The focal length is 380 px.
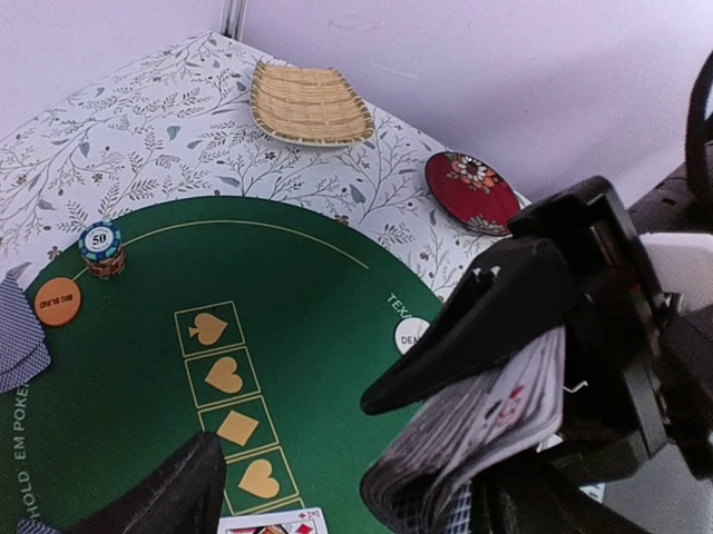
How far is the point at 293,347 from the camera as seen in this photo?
0.33 metres

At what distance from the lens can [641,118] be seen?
1.455 ft

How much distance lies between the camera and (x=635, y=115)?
1.461ft

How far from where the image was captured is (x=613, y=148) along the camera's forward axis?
0.50m

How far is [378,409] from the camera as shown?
0.381 feet

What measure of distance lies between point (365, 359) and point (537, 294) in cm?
26.1

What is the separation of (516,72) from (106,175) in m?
0.59

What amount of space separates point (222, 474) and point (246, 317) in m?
0.24

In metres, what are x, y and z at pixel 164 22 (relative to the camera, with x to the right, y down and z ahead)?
(-0.319, -0.404, 0.497)

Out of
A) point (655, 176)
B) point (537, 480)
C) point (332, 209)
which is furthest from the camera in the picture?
point (655, 176)

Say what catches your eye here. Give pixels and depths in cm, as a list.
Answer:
- red dish (474,193): 52.5 cm

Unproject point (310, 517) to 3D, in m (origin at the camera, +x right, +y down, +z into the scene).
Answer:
(-0.033, 0.197, 0.246)

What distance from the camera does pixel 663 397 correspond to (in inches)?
3.53

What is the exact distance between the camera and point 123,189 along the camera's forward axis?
0.36m

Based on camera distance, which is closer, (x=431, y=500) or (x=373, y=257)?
(x=431, y=500)

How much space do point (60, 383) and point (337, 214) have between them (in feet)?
1.09

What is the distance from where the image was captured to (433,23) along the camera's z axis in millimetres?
513

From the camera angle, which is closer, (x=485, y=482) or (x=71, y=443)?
(x=485, y=482)
